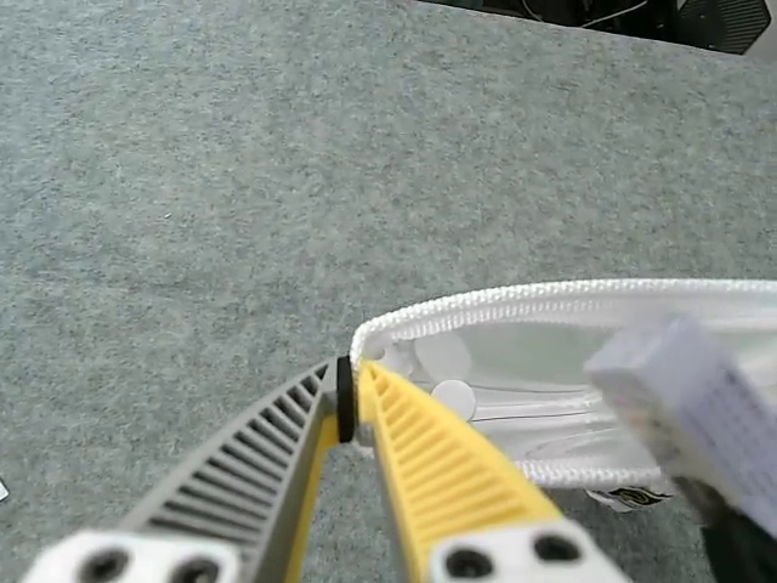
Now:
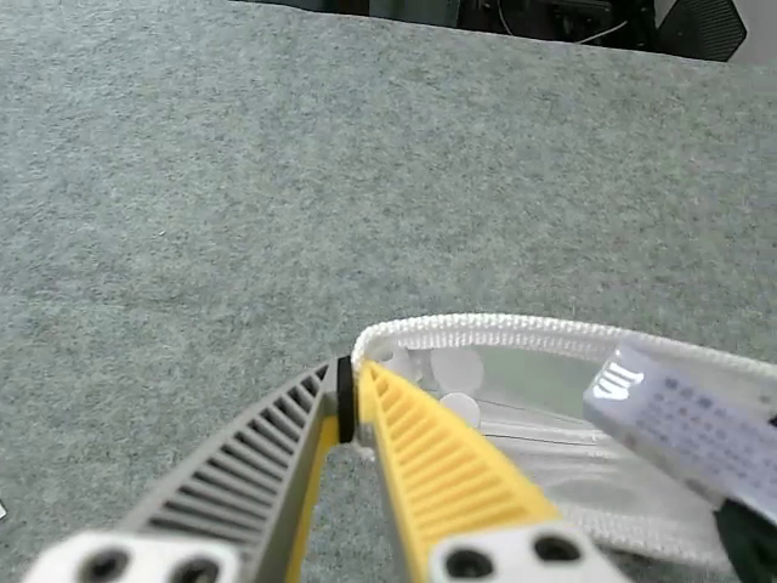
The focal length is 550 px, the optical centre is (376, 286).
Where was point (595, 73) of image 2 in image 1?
[615, 63]
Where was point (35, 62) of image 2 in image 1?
[40, 31]
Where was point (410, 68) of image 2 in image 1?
[426, 51]
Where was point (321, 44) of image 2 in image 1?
[334, 21]
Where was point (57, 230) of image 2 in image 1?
[61, 208]
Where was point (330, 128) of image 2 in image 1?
[341, 111]
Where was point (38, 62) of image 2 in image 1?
[43, 31]
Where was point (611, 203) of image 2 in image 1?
[624, 201]
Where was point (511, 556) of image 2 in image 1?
on the gripper
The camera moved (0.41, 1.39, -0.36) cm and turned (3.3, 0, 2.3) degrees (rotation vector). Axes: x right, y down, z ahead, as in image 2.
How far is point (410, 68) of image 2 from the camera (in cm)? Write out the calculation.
In image 1: (426, 51)
Lens distortion: small
With the camera's turn undone = (426, 51) rotated by (-3.3, 0, -2.3) degrees = (416, 86)
Shift in y = 86 - 68 = 18 px
Pixels from centre = 86 - 286 = -200 px
Depth = (focal length · move down - pixels from centre · move ahead) / shift = (550 · 1.39 - (-200) · (-0.36)) / 18 = (764.5 - 72) / 18 = 692.5 / 18 = 38.5 cm
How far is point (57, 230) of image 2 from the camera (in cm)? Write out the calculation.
In image 1: (61, 208)
Lens distortion: small
With the camera's turn undone = (61, 208) rotated by (-3.3, 0, -2.3) degrees = (61, 253)
Shift in y = 253 - 230 = 23 px
Pixels from centre = 253 - 286 = -33 px
Depth = (focal length · move down - pixels from centre · move ahead) / shift = (550 · 1.39 - (-33) · (-0.36)) / 23 = (764.5 - 11.88) / 23 = 752.62 / 23 = 32.7 cm
